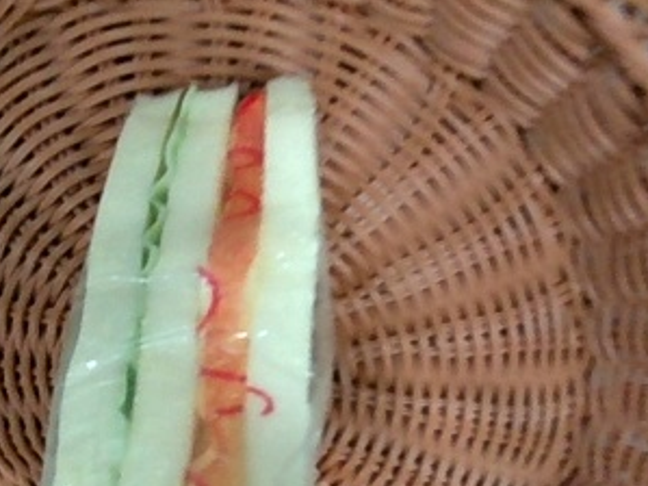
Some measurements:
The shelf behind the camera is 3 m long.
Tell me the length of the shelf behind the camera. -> The shelf behind the camera is 3 m long.
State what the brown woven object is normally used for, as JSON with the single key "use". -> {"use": "holding or carrying items"}
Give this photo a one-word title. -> Lunch
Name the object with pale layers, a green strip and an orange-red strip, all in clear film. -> It is a sandwich in clear plastic wrapping.
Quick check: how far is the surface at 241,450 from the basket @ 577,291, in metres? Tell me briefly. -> Somewhere around 0.124 m.
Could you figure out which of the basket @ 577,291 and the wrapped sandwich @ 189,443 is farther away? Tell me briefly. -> The basket, it's more distant.
